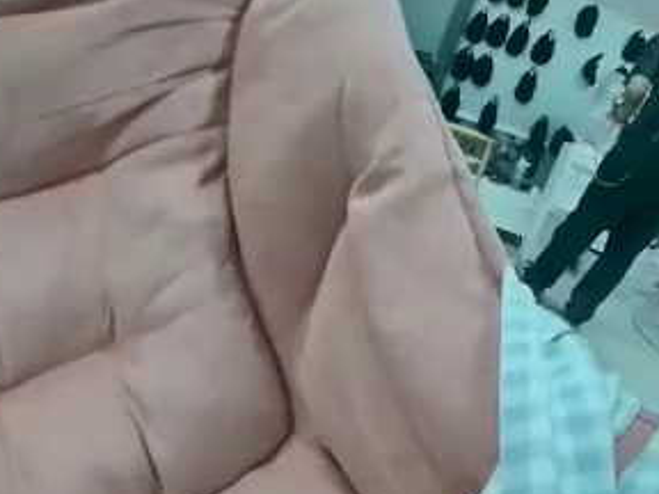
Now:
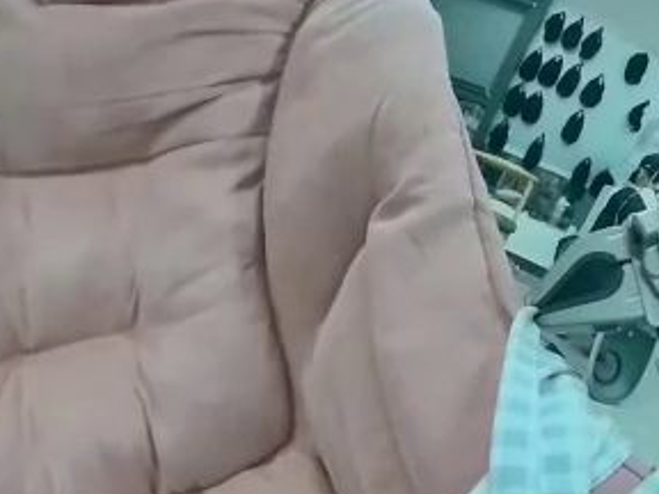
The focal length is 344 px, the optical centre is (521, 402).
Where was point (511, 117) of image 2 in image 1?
[461, 81]
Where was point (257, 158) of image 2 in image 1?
[218, 150]
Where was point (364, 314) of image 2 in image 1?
[356, 296]
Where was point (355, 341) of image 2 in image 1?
[350, 325]
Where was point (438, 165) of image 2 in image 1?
[412, 135]
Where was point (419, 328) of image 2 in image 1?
[417, 303]
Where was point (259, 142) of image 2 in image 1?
[219, 133]
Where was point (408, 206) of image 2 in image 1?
[387, 180]
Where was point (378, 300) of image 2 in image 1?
[370, 280]
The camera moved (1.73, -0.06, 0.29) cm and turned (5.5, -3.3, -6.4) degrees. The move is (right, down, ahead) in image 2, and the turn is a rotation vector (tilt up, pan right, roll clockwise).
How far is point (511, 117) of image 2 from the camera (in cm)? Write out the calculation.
In image 1: (461, 81)
Lens distortion: too large to triangulate
Depth ≈ 224.3 cm
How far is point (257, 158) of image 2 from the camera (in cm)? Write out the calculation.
In image 1: (218, 150)
Lens distortion: too large to triangulate
Depth ≈ 22.7 cm
